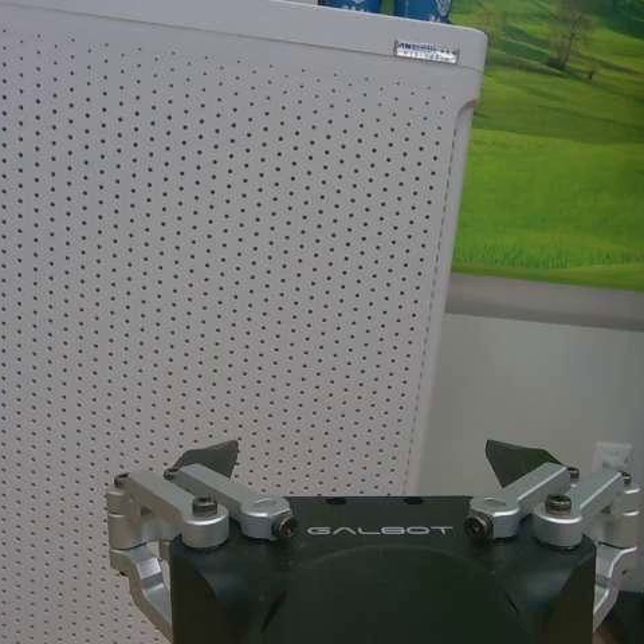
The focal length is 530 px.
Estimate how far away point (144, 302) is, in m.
0.596
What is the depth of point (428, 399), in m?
0.659
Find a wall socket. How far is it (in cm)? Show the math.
Position in the image: (609, 455)
Edges: (593, 455), (632, 457)
Size in pixels = √((632 - 593)² + (457 - 455)²) = 39 px
Actual size ≈ 9.1 cm
Distance = focal length · actual size / size in pixels = 530 · 9.1 / 39 = 123.7 cm
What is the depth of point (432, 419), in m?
1.155
